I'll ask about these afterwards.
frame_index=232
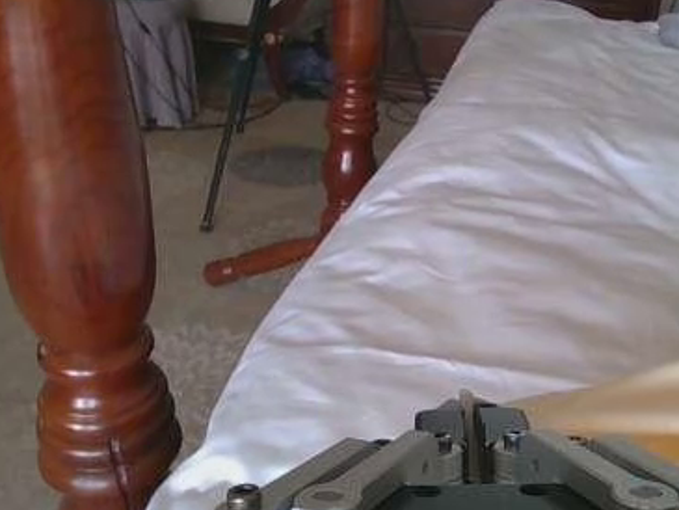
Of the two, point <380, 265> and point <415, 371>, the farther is point <380, 265>.
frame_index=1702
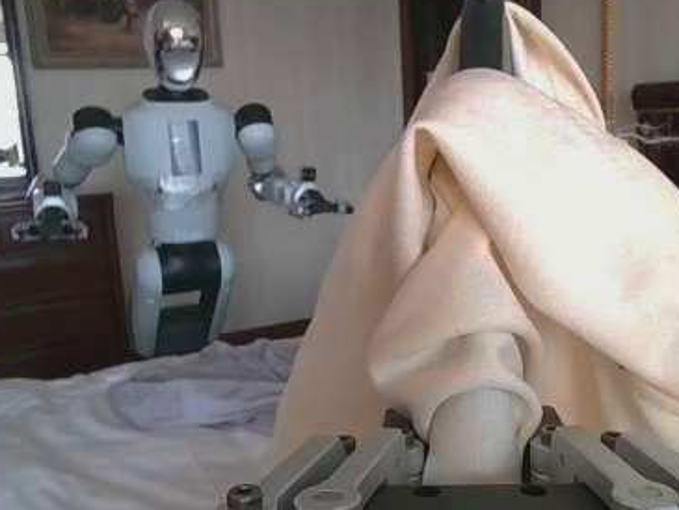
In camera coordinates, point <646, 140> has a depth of 2296 millimetres.
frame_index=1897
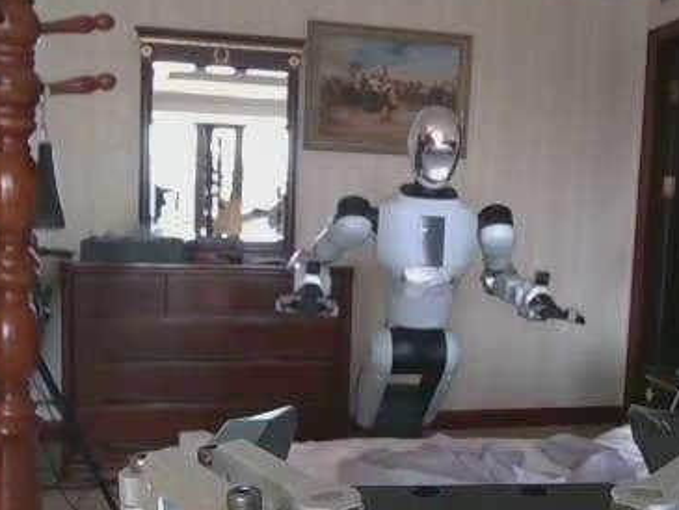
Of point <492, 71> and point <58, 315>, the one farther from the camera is point <492, 71>.
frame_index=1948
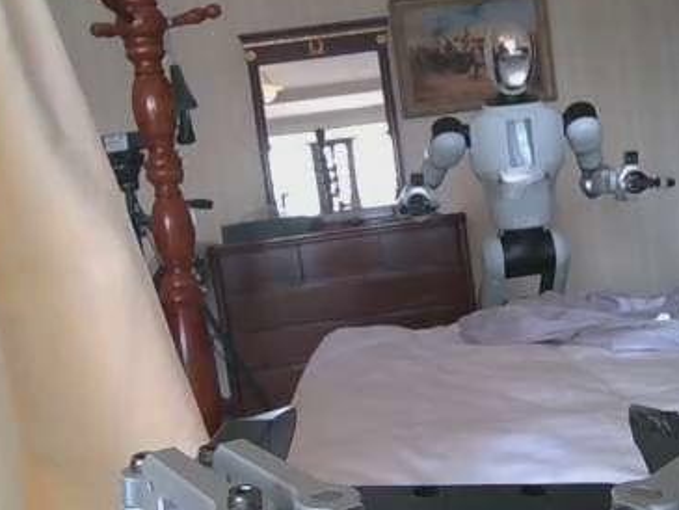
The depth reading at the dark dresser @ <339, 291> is 3357 millimetres.
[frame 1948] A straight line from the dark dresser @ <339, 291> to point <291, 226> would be 366 millimetres long.
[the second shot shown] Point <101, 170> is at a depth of 3426 millimetres.
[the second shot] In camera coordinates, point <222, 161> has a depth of 2000 millimetres.
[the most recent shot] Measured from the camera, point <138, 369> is 396 millimetres away.
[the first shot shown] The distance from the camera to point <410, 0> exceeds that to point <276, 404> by 2738 millimetres.
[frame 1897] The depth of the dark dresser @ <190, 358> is 3140 millimetres.
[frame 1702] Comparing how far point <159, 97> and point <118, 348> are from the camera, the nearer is point <159, 97>.
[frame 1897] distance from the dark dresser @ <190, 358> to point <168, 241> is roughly 495 millimetres
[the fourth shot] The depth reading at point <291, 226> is 3356 millimetres.
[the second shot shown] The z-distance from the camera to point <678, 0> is 2211 millimetres.
